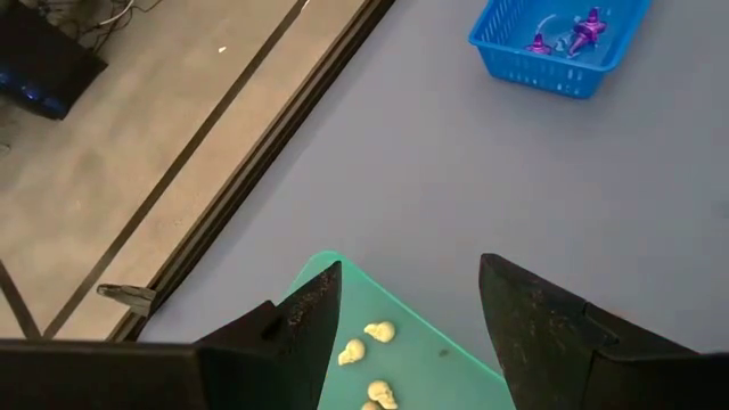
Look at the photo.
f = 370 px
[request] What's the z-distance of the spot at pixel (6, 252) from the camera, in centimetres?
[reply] I'd estimate 186.6 centimetres.
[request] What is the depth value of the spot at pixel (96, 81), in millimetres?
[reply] Close to 2118 millimetres.
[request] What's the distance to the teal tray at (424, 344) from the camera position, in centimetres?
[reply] Its depth is about 28.9 centimetres.
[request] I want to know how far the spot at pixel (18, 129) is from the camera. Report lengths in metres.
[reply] Estimated at 2.231 metres.
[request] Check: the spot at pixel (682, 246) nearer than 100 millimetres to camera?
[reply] no
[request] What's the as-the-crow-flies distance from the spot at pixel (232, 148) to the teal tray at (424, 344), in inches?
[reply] Roughly 58.2 inches in a straight line.
